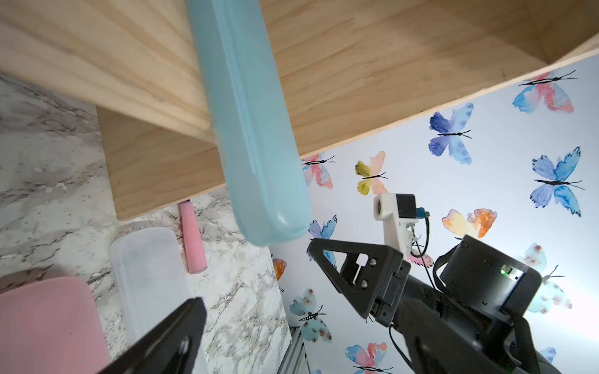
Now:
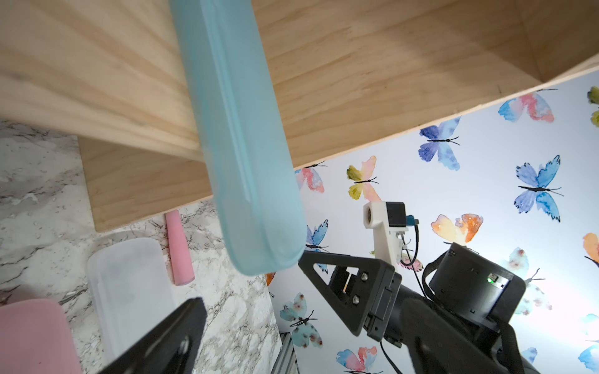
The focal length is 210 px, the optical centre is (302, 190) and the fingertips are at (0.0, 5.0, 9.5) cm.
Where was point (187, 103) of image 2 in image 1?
[199, 87]
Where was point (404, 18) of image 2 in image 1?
[406, 7]
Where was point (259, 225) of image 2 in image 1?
[265, 197]
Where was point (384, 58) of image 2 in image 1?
[387, 47]
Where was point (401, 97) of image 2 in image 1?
[404, 84]
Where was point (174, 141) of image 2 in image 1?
[188, 119]
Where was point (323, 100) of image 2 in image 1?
[327, 90]
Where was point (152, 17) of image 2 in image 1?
[169, 10]
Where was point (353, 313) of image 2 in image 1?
[361, 297]
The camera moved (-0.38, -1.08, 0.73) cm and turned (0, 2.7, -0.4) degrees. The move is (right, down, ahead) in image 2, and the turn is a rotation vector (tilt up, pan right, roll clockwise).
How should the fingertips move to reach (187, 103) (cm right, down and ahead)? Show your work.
Match in image 1: (199, 87)
Lens distortion: small
With the camera's turn undone = (199, 87) rotated by (0, -2.7, 0.4) degrees = (187, 84)
Shift in y = 84 - 103 = -19 px
Pixels from centre = 84 - 190 = -106 px
Depth = (focal length × move down - pixels from centre × move ahead) / shift = (210 × (-1.08) - (-106) × 0.73) / (-19) = (-226.8 - (-77.38)) / (-19) = -149.42 / (-19) = 7.9 cm
Right of the camera ≈ -4.3 cm
Down from the camera ≈ -3.1 cm
Offset = (right, down, depth) - fingertips = (-4.3, -3.1, 7.9) - (0.0, 5.0, 9.5) = (-4.3, -8.1, -1.6) cm
Between the fingers? no
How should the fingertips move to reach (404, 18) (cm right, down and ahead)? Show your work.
Match in image 1: (406, 7)
Lens distortion: small
With the camera's turn undone = (406, 7) rotated by (0, -2.7, 0.4) degrees = (395, 12)
Shift in x = 395 - 404 = -9 px, too small to triangulate
Depth by eye ≈ 17.3 cm
Right of the camera ≈ 8.4 cm
Down from the camera ≈ -13.3 cm
Offset = (right, down, depth) - fingertips = (8.4, -13.3, 17.3) - (0.0, 5.0, 9.5) = (8.4, -18.3, 7.8) cm
Between the fingers? no
